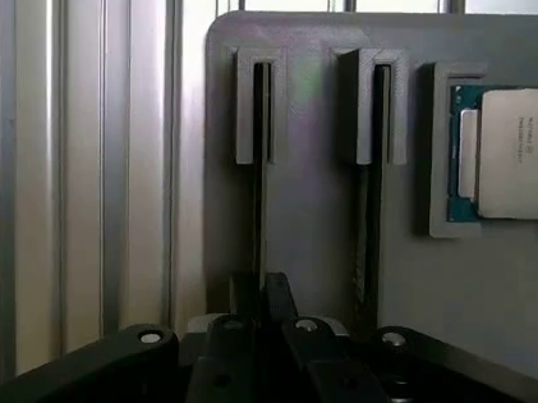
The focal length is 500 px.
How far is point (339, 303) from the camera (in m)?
0.176
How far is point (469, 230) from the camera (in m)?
0.164
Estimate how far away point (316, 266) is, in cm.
17.5
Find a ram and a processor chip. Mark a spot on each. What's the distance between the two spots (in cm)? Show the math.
Ram: pixel (258, 197), depth ≈ 16.8 cm
Processor chip: pixel (534, 152), depth ≈ 16.1 cm
Gap in the image plane ≈ 9.0 cm
Depth gap = 16.8 − 16.1 = 0.7 cm
Distance = √(gap in the image plane² + depth gap²) = √(9.0² + 0.7²) = 9.0 cm
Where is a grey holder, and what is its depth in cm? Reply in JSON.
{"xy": [500, 305], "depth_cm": 17.7}
